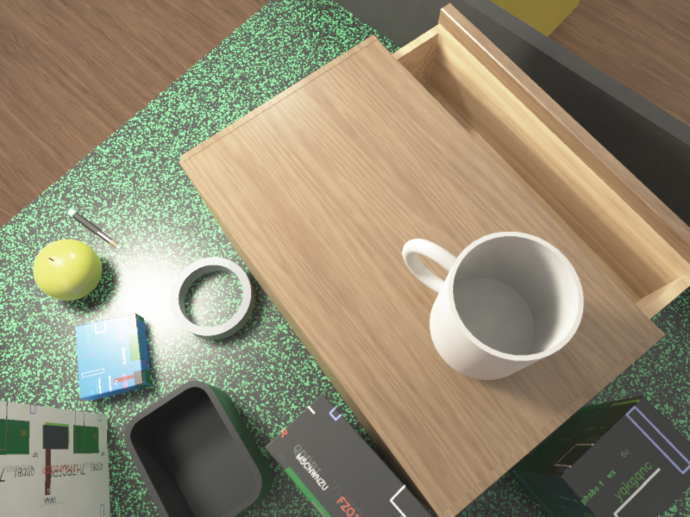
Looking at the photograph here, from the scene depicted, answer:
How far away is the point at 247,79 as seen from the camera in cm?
75.9

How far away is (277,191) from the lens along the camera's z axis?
1.480ft

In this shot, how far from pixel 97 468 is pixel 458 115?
540 mm

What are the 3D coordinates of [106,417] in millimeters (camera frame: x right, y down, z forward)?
(-268, 179, 608)

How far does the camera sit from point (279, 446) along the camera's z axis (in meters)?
0.387

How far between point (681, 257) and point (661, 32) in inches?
63.93

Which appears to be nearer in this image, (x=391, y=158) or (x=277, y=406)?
(x=391, y=158)

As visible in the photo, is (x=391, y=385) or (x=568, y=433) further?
(x=568, y=433)

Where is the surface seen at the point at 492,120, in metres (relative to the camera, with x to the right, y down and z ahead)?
(0.149, -0.140, 0.548)

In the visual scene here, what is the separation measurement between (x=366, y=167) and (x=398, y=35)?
0.383m

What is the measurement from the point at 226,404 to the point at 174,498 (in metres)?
0.104

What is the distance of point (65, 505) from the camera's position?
0.495m

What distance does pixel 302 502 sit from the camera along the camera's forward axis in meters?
0.575

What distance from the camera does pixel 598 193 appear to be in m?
0.478

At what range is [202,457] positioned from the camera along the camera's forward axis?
1.936 ft

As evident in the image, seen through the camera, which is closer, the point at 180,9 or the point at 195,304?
the point at 195,304

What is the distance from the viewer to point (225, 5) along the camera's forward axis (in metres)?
1.802
